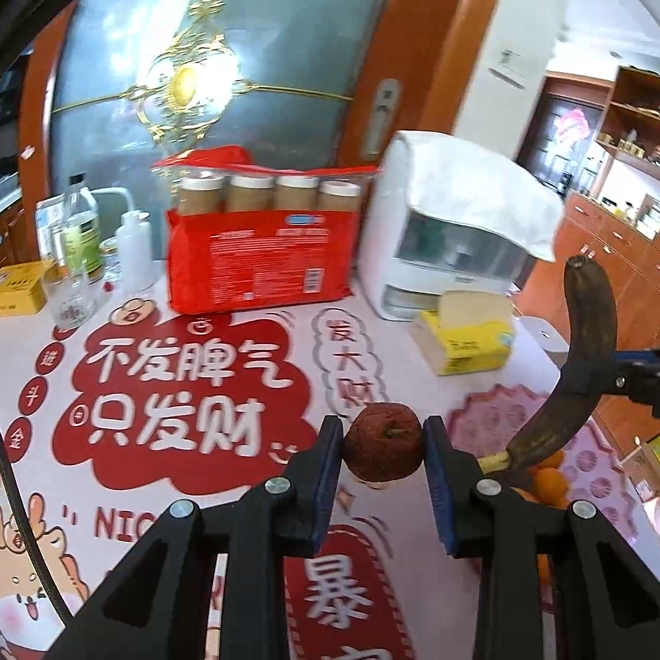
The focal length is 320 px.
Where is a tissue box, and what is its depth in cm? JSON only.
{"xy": [453, 345], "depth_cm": 43.4}
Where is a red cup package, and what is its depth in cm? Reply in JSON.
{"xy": [258, 236], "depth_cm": 38.7}
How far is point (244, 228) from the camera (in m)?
0.37
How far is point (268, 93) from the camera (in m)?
0.40
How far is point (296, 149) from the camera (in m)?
0.48
